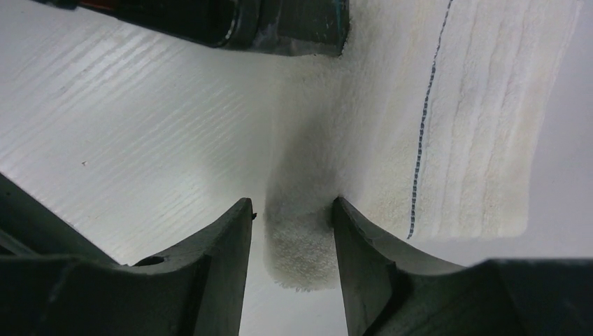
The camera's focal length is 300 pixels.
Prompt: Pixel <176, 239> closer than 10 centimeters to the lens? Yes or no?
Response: No.

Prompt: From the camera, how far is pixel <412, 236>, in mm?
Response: I'd say 201 millimeters.

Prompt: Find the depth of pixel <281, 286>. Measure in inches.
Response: Looks like 8.0 inches.

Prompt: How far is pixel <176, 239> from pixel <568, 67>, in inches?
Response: Just about 10.2 inches.

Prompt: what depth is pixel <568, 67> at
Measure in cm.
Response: I'd say 18.4 centimeters.

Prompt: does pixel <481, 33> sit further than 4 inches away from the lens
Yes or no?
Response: Yes.

